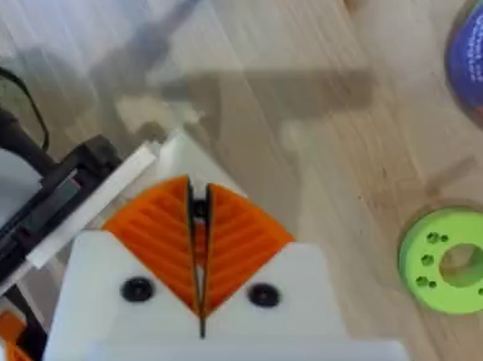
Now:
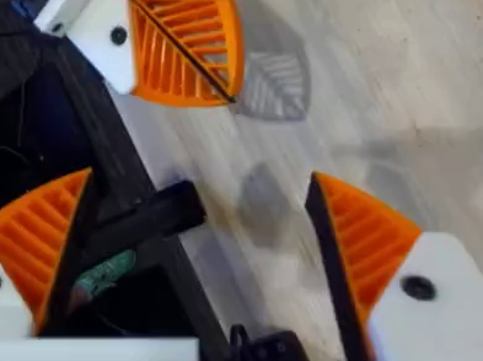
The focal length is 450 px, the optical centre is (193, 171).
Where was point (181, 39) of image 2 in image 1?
hidden
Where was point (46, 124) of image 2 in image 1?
out of view
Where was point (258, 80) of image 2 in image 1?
hidden
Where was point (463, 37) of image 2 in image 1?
[347, 211]
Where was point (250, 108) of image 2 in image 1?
hidden
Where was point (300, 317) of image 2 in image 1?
out of view
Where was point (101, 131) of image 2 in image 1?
out of view
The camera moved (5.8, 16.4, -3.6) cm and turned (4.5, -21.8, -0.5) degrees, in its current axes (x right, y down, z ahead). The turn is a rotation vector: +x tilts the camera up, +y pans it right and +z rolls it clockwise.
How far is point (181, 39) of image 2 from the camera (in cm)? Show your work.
In image 1: hidden, so can't triangulate
Depth ≈ 24.2 cm
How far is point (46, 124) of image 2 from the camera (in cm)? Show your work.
In image 1: out of view, so can't triangulate
Depth ≈ 142.0 cm
